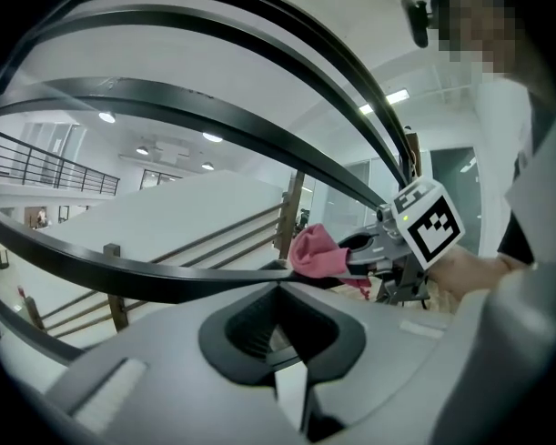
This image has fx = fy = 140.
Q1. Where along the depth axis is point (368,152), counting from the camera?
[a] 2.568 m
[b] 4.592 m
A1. a

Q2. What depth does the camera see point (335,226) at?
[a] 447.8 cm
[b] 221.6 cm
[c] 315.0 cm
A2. c

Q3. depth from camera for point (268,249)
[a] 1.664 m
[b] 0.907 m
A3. a

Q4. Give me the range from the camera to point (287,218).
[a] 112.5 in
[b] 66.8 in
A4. b

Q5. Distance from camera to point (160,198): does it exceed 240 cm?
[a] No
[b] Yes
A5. a

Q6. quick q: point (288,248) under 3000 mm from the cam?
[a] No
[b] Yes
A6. b

